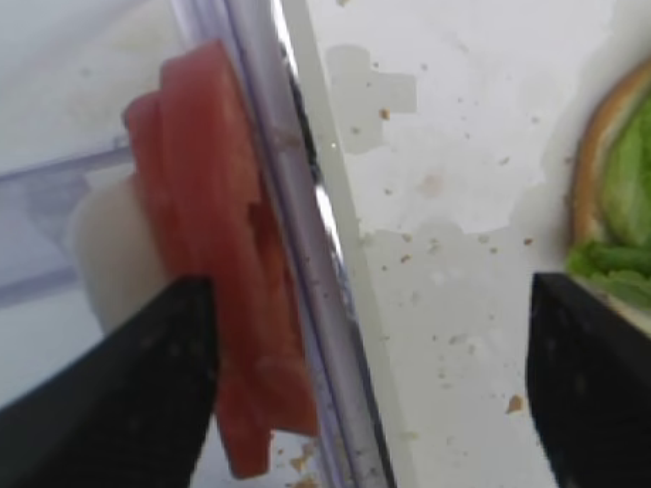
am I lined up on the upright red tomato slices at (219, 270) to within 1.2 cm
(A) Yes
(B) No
B
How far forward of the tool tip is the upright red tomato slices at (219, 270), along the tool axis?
0.9 cm
